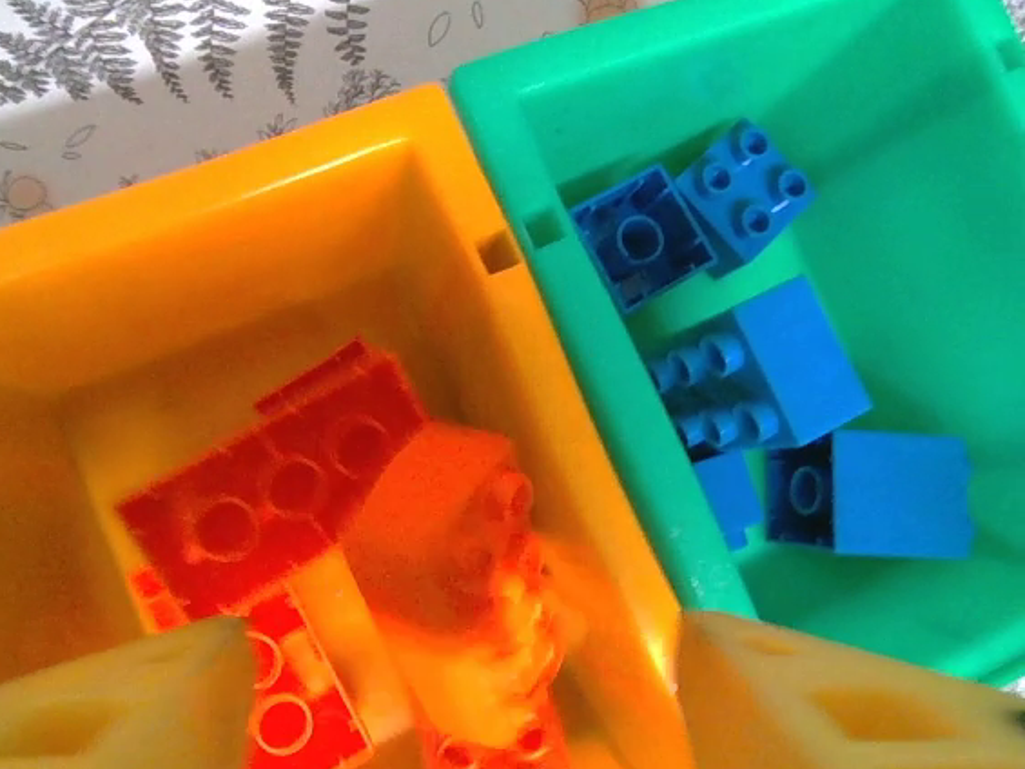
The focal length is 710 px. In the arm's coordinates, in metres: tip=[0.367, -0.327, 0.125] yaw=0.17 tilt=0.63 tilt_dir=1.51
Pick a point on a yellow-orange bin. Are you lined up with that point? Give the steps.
Yellow-orange bin: pixel (58, 358)
Going straight down, the gripper lands at: (403, 572)
Gap right in the picture ≈ -0.079 m
Gap up in the picture ≈ 0.051 m
Picture right, in the arm's axes = (cos(yaw), sin(yaw)) = (cos(0.17), sin(0.17)) = (0.986, 0.169)
Picture up, in the arm's axes = (-sin(yaw), cos(yaw)) = (-0.169, 0.986)
Move = gap right × picture right + gap up × picture up = -0.079 × (0.986, 0.169) + 0.051 × (-0.169, 0.986) = (-0.087, 0.037) m
New position = tip + move = (0.367, -0.327) + (-0.087, 0.037) = (0.280, -0.290) m
Distance to move = √((-0.087)² + 0.037²) = 0.095 m
Lined up (within 0.02 m)? 0.095 ≥ 0.02, so no
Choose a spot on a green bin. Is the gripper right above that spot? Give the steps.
Green bin: pixel (877, 60)
Going straight down, the gripper lands at: (403, 572)
Gap right in the picture ≈ 0.110 m
Gap up in the picture ≈ 0.121 m
Picture right, in the arm's axes = (cos(yaw), sin(yaw)) = (cos(0.17), sin(0.17)) = (0.986, 0.169)
Picture up, in the arm's axes = (-sin(yaw), cos(yaw)) = (-0.169, 0.986)
Move = gap right × picture right + gap up × picture up = 0.110 × (0.986, 0.169) + 0.121 × (-0.169, 0.986) = (0.088, 0.138) m
New position = tip + move = (0.367, -0.327) + (0.088, 0.138) = (0.455, -0.189) m
Distance to move = √(0.088² + 0.138²) = 0.164 m
Lined up (within 0.02 m)? 0.164 ≥ 0.02, so no
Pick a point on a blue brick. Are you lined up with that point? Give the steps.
Blue brick: pixel (648, 245)
Going straight down, the gripper lands at: (403, 572)
Gap right in the picture ≈ 0.066 m
Gap up in the picture ≈ 0.086 m
Picture right, in the arm's axes = (cos(yaw), sin(yaw)) = (cos(0.17), sin(0.17)) = (0.986, 0.169)
Picture up, in the arm's axes = (-sin(yaw), cos(yaw)) = (-0.169, 0.986)
Move = gap right × picture right + gap up × picture up = 0.066 × (0.986, 0.169) + 0.086 × (-0.169, 0.986) = (0.051, 0.096) m
New position = tip + move = (0.367, -0.327) + (0.051, 0.096) = (0.418, -0.231) m
Distance to move = √(0.051² + 0.096²) = 0.109 m
Lined up (within 0.02 m)? 0.109 ≥ 0.02, so no
